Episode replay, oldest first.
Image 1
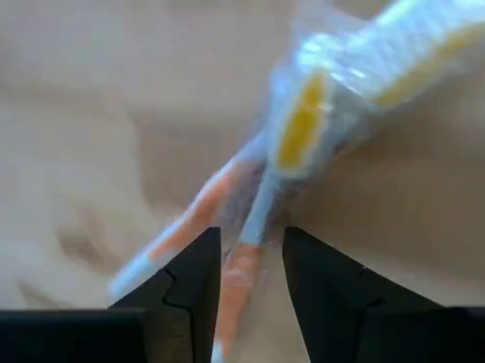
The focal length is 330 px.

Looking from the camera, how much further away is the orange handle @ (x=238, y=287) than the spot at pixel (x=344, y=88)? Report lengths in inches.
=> 1.4
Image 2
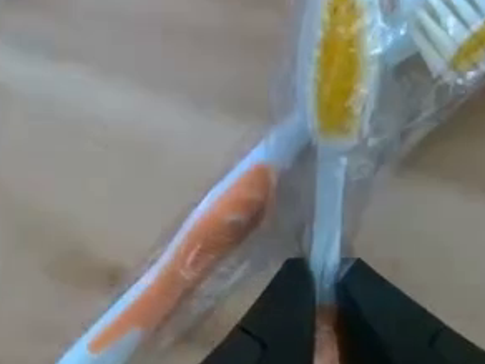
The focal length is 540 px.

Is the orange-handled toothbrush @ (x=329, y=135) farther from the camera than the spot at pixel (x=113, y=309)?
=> no
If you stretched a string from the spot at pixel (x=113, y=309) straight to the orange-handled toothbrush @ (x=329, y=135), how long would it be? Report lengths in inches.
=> 2.8
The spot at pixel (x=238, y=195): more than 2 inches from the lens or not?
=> yes
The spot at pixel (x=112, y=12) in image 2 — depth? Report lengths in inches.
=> 4.5
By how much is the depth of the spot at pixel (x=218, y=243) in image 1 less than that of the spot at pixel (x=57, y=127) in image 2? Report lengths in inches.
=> 1.4
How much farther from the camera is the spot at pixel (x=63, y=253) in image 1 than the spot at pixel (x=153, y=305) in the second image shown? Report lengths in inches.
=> 1.7
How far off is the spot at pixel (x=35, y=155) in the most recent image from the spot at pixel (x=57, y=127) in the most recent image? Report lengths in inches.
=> 0.4
